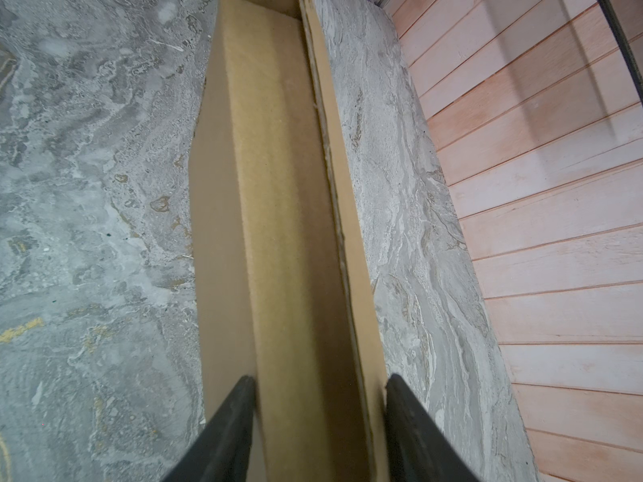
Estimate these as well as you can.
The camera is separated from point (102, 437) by 17.8 centimetres.
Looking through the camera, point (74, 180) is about 20.0 centimetres away.
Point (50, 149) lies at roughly 19.6 centimetres from the camera.
